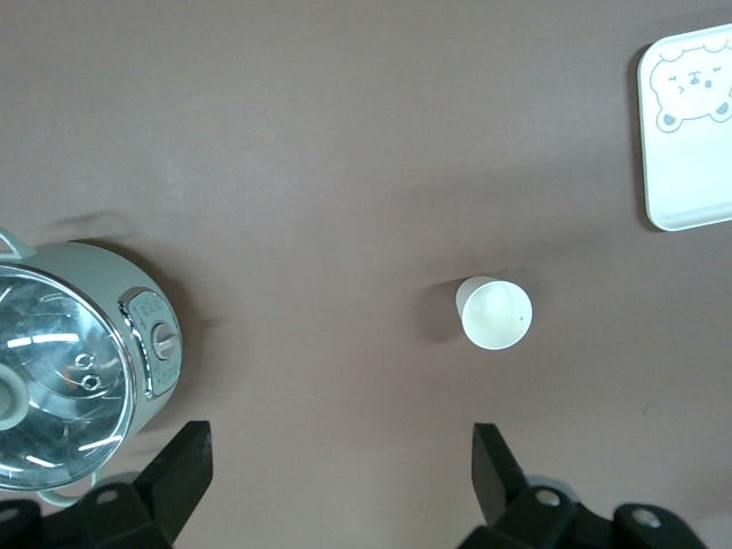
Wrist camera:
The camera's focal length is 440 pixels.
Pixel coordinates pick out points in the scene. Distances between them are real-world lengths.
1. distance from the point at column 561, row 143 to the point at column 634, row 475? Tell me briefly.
~470 mm
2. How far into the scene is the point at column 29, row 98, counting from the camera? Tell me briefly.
It's roughly 508 mm from the lens.
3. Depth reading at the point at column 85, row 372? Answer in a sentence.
The camera is 482 mm from the point at column 85, row 372.
